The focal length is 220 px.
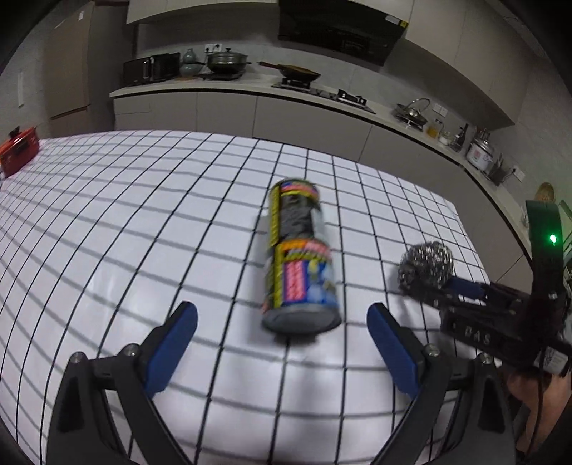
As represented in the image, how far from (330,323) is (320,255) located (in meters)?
0.046

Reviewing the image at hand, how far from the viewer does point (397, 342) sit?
7.5 cm

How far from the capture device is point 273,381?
0.422 feet

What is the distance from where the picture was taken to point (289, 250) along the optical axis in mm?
145

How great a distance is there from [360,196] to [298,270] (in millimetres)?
216

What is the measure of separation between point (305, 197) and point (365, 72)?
6.275 feet

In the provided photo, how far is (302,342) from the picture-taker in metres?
0.151

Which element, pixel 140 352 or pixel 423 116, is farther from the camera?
pixel 423 116

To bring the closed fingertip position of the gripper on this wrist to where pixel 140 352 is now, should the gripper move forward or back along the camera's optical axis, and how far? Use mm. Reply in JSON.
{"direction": "back", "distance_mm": 65}

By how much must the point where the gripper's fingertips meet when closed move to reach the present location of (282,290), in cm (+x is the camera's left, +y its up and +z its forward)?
(-0.2, 0.7, -0.2)

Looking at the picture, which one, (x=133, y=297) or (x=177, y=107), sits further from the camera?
(x=177, y=107)

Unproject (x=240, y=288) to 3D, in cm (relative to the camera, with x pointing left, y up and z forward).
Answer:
(3.1, -3.6, 17.3)

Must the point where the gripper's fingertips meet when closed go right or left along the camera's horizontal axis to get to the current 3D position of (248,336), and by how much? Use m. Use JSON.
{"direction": "left", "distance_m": 0.022}

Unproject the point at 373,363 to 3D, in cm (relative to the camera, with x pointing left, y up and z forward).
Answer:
(-7.5, -9.5, 14.5)

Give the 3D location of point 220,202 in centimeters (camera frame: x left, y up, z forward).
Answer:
(6.6, 4.7, 23.9)

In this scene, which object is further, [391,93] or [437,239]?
[391,93]

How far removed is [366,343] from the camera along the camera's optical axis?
0.156 meters

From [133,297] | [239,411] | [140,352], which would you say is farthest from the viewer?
[133,297]

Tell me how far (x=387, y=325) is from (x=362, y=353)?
83 mm

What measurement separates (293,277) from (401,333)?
0.236 feet

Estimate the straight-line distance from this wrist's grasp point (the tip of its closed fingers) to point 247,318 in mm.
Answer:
41

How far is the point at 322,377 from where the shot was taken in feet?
0.442

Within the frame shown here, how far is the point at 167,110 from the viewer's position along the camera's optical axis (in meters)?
1.244

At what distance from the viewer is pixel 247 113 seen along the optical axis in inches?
49.53

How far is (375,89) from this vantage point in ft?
4.570

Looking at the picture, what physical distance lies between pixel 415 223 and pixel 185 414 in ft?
1.169

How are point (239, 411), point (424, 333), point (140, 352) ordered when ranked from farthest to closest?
point (424, 333) → point (239, 411) → point (140, 352)
